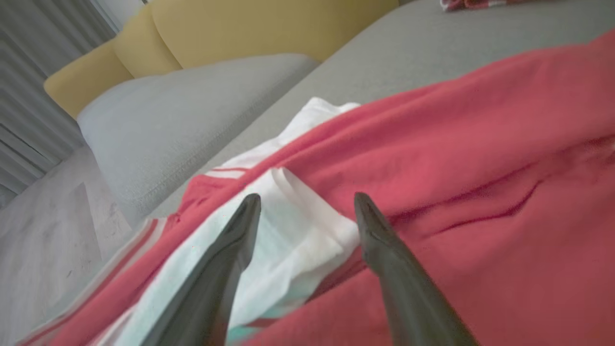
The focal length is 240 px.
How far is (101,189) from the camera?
4.577 ft

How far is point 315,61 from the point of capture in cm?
59.7

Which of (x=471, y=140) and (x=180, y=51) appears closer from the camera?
(x=471, y=140)

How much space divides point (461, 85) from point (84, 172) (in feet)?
8.11

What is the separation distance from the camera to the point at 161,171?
39.9 centimetres

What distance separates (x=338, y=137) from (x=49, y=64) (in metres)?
3.51

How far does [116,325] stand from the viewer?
0.341ft

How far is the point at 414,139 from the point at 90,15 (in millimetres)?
3623

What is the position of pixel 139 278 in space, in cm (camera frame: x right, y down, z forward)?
(-8.7, 4.9, 11.8)

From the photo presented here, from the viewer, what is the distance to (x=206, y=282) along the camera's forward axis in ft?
0.21

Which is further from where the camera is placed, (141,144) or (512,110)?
(141,144)

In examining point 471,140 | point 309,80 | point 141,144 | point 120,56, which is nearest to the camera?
point 471,140

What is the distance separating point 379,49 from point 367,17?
13.33 inches

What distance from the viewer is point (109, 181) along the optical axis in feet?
1.57

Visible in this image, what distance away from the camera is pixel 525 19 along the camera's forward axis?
0.769 ft

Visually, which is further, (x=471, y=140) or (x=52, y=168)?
(x=52, y=168)

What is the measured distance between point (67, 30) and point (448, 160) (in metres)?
3.60

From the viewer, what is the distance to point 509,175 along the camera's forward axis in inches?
3.93

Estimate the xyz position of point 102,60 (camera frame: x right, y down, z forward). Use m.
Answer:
(-1.691, -1.014, 1.851)

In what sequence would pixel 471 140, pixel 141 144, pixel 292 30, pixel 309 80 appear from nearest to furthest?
1. pixel 471 140
2. pixel 309 80
3. pixel 141 144
4. pixel 292 30

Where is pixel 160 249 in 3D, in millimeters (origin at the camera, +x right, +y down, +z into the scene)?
(-77, 35, 121)

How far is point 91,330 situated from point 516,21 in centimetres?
43.2

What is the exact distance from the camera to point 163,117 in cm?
53.1
